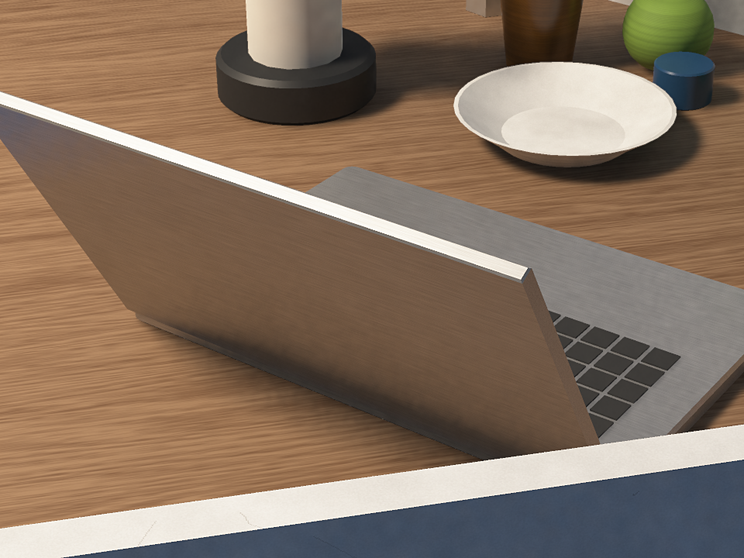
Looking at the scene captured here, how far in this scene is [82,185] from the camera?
2.836 feet

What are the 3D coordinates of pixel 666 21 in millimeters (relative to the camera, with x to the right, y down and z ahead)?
(217, -190, 1260)

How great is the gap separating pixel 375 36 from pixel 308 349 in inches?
21.06

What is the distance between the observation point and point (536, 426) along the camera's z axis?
80.4cm

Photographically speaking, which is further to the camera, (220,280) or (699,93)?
(699,93)

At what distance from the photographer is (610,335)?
3.141 ft

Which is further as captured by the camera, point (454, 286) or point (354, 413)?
point (354, 413)

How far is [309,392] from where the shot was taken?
3.068 ft

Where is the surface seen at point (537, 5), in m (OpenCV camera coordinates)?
(0.122, -0.202, 1.260)

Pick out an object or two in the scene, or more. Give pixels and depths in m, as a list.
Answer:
- plate (564,111): 1.233 m

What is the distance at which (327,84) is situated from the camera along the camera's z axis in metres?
1.213

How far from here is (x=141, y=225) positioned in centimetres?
86.7

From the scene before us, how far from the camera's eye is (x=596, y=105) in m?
1.236

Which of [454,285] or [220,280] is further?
[220,280]

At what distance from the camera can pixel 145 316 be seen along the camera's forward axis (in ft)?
3.259

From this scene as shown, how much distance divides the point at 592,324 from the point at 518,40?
1.232ft

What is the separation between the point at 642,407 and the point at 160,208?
0.274 meters

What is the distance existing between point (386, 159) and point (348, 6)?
0.940ft
